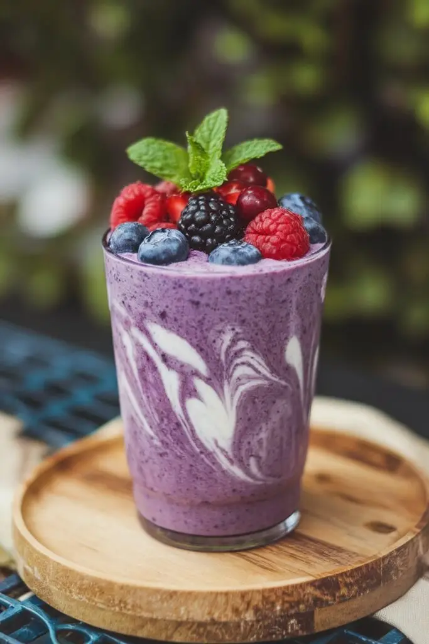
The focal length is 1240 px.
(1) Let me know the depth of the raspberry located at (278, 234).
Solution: 18.0 in
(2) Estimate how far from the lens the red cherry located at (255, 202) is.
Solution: 18.6 in
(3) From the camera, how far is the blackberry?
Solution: 18.3 in
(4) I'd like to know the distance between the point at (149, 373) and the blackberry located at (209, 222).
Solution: 2.4 in
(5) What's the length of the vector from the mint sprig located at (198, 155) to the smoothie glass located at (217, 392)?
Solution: 3.9 in
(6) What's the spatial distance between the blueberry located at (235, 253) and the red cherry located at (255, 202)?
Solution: 1.2 in
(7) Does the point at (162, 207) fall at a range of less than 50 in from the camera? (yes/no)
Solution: yes
